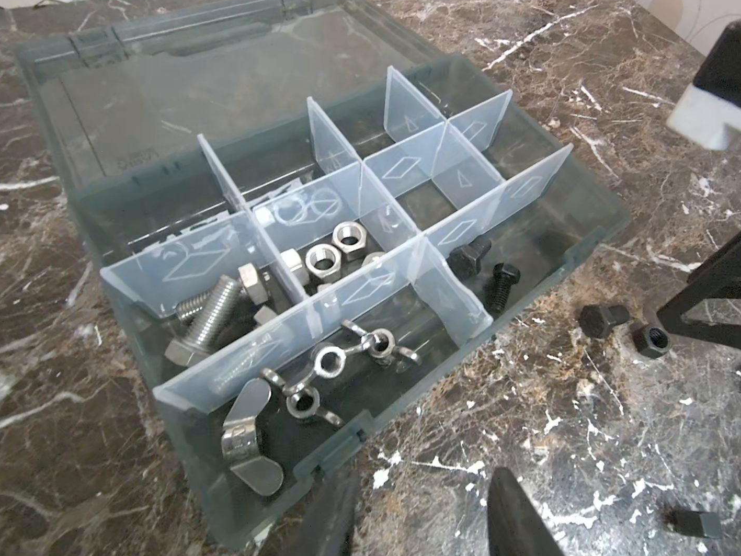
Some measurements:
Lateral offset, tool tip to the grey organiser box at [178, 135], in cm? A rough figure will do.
left by 19 cm
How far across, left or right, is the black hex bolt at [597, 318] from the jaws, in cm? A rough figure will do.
right by 13 cm
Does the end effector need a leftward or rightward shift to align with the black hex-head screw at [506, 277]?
right
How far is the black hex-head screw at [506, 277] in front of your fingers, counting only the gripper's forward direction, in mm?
165 mm
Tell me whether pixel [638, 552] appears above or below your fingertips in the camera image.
below
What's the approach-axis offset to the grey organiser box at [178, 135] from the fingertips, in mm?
239 mm
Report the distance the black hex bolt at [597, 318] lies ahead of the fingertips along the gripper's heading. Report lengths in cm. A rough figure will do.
15 cm
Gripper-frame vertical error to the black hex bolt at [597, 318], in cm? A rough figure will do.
down by 4 cm
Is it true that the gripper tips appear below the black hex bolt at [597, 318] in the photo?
yes
